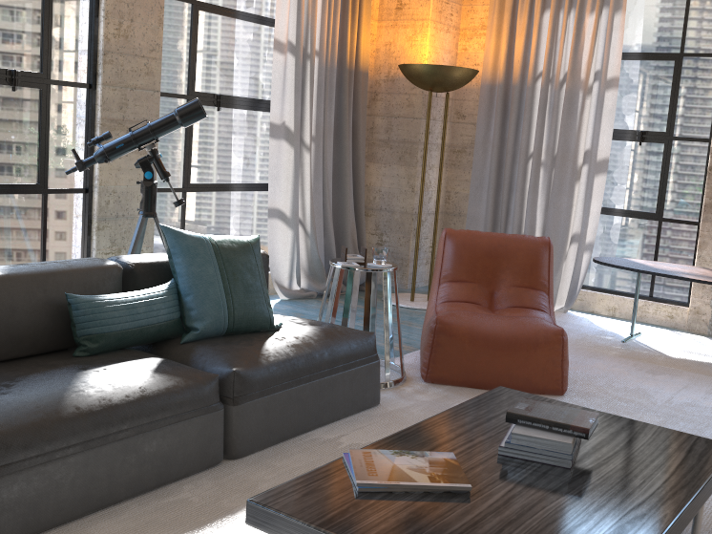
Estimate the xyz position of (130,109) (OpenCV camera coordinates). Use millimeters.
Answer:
(-1394, -974, 5218)

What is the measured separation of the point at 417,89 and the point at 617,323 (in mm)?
2485

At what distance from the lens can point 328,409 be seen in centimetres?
370

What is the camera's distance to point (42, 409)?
261 centimetres

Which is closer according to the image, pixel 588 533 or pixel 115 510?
pixel 588 533

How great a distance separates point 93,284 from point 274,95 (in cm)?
311

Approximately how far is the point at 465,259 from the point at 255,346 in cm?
187

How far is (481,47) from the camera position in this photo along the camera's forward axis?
23.7 ft

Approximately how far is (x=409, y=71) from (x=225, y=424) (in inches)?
149

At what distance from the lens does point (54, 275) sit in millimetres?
3188

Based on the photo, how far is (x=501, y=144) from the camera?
700cm

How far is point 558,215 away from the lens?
662 cm

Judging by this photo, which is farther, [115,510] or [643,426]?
[643,426]

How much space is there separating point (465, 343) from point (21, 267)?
7.36 ft

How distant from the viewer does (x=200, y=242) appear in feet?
11.8

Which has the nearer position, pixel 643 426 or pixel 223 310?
pixel 643 426

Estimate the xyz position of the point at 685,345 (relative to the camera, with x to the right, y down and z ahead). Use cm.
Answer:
(229, 54, 588)

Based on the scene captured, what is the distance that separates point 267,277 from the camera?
4102mm

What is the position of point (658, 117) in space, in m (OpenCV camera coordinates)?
(2.33, -1.15, 6.49)

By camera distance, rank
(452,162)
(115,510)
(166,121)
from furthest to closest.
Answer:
(452,162), (166,121), (115,510)

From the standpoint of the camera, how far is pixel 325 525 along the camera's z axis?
2.08 m

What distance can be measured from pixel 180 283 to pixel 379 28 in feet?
14.2

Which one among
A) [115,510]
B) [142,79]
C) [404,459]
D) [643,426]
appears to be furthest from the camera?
[142,79]
